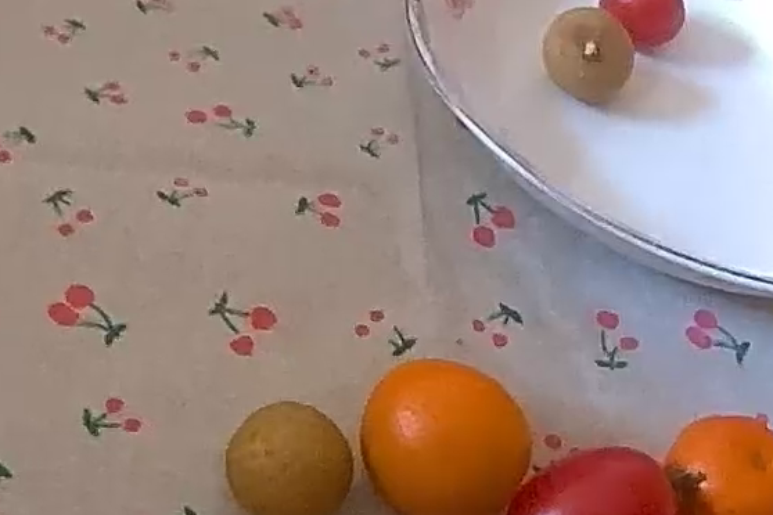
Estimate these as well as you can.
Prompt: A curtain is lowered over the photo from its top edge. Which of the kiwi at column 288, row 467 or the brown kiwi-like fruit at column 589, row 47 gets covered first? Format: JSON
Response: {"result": "the brown kiwi-like fruit"}

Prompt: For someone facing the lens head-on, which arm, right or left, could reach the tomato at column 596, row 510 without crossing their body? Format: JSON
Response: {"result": "left"}

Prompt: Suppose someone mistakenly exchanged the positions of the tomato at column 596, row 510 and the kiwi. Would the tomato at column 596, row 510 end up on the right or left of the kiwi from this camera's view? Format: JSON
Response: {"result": "left"}

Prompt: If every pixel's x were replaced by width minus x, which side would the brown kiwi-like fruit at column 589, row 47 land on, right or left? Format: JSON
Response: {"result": "left"}

